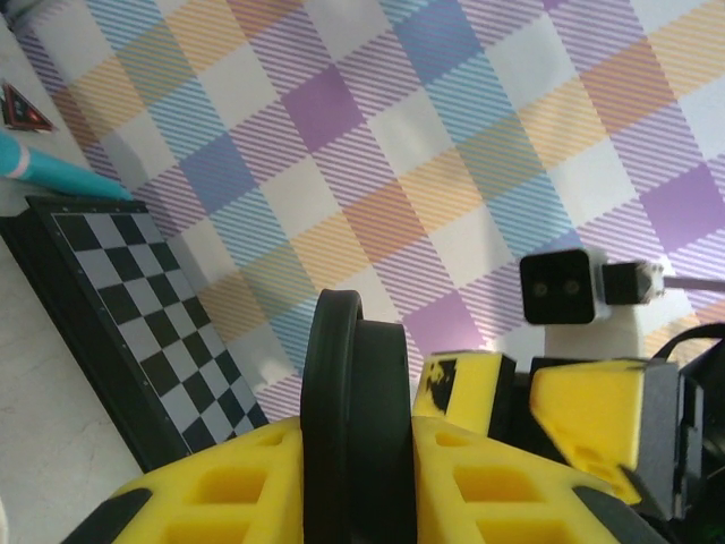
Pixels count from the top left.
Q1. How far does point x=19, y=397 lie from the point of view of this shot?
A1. 0.341 meters

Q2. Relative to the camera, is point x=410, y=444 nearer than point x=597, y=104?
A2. Yes

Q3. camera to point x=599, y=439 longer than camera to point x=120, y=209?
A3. No

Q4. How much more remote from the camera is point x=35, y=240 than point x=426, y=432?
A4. 0.317 meters

